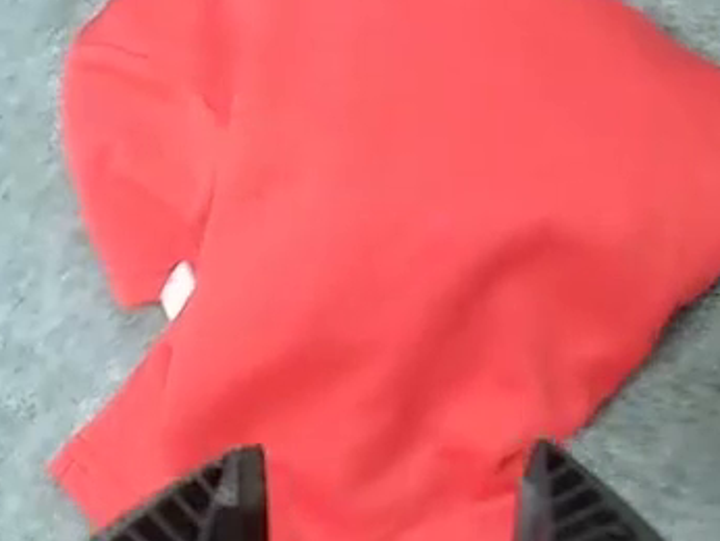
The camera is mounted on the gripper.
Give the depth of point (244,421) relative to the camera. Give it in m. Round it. 0.28 m
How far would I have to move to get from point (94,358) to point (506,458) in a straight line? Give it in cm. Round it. 15 cm
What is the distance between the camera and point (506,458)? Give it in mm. 281 mm
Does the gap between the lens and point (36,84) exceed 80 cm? no
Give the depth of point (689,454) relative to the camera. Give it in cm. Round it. 29 cm
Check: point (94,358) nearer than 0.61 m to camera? yes
